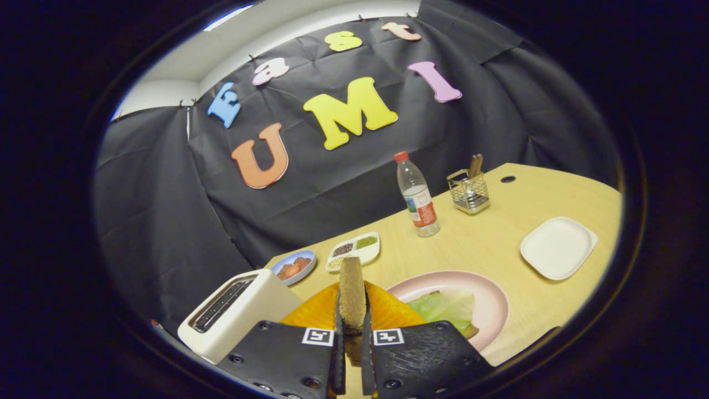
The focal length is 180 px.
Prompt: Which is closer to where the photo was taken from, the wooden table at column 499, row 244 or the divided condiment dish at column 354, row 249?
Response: wooden table

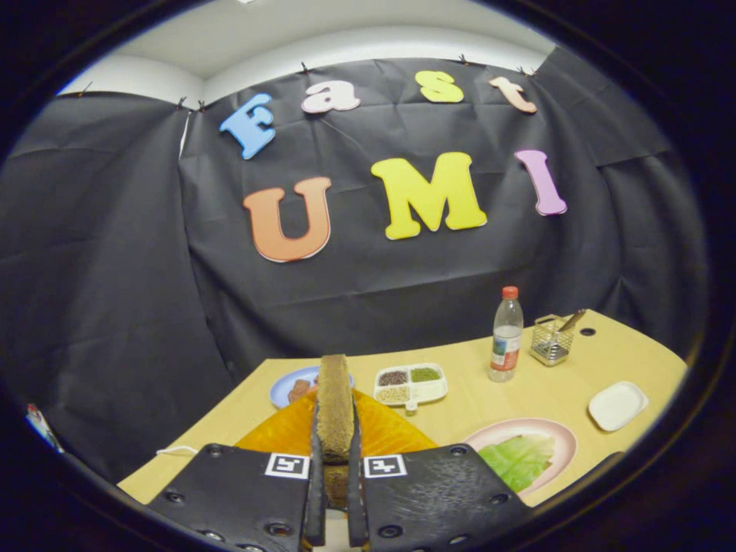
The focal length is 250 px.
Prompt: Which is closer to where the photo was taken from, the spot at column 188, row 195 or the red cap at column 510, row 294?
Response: red cap at column 510, row 294

